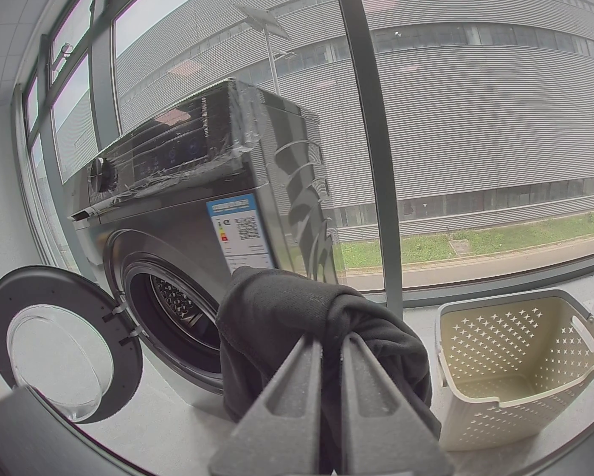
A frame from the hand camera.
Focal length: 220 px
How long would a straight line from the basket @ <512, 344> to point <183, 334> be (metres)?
0.925
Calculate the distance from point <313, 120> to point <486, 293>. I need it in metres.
1.018
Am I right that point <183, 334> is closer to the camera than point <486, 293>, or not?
yes
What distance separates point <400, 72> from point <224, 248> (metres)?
0.784
